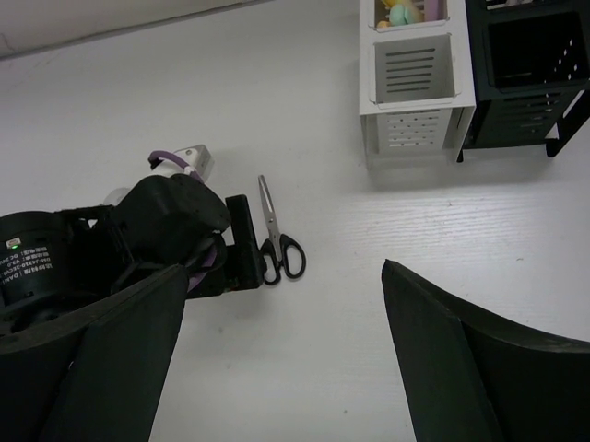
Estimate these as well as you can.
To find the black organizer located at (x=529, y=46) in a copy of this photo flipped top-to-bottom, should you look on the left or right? right
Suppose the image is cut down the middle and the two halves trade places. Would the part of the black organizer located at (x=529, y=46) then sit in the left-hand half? yes
